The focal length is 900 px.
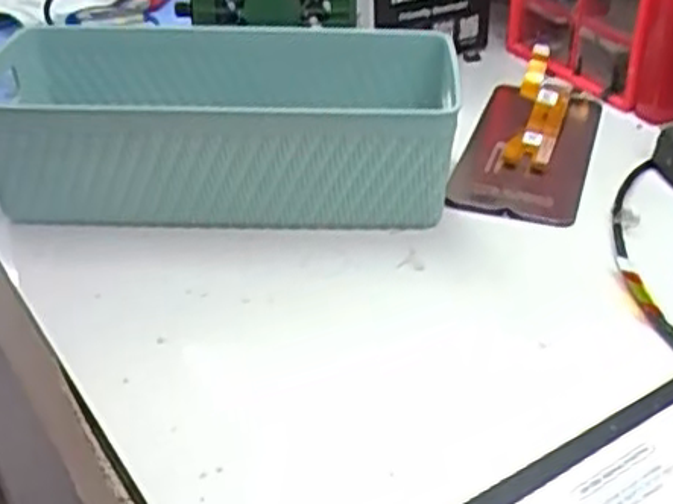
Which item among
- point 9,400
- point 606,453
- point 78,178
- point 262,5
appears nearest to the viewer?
point 606,453

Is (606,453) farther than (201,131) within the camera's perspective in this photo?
No

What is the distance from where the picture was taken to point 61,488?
1163 millimetres

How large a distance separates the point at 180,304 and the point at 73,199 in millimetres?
113

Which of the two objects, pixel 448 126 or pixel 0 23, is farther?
pixel 0 23

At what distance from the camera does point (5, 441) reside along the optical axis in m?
1.10

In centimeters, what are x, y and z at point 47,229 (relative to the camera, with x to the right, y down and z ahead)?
(-14.7, -1.1, 46.6)

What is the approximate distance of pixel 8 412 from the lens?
105.9cm

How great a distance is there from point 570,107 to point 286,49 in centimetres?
19.1

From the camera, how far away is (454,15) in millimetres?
637

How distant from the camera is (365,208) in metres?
0.47

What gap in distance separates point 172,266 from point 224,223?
0.04m

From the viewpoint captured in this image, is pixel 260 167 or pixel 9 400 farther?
pixel 9 400

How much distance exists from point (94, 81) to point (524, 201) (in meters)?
0.25

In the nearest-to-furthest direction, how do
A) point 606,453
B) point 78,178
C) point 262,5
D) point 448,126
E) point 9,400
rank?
point 606,453
point 448,126
point 78,178
point 262,5
point 9,400

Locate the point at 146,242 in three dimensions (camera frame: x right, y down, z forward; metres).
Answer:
(-0.096, -0.005, 0.461)

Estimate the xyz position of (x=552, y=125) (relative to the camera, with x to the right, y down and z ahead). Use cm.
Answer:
(13.4, -7.9, 55.4)

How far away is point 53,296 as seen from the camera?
426 millimetres

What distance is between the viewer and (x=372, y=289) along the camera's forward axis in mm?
445

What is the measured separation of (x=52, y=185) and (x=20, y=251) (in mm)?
53

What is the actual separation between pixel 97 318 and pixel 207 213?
0.08m

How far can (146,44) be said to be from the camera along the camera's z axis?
19.05 inches

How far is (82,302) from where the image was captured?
0.42 metres
